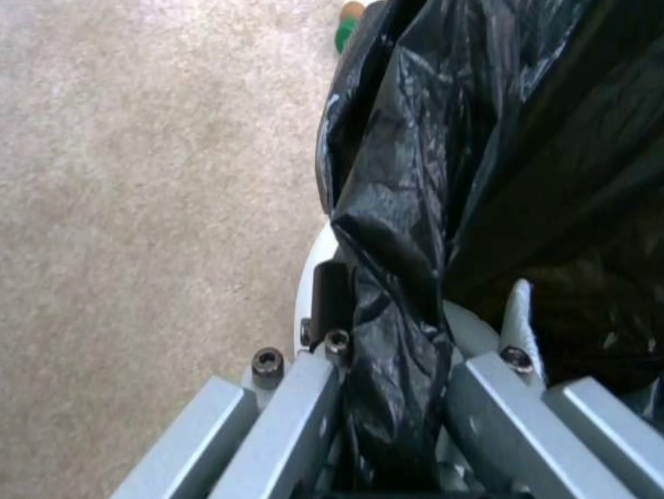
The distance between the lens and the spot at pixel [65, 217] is 35.9 centimeters.
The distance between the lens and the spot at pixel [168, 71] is 45.3 centimeters.
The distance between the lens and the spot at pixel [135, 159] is 39.9 centimeters.
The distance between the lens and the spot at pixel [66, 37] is 43.7 centimeters.
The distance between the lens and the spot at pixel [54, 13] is 44.6 centimeters.
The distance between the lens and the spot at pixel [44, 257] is 34.2 centimeters.
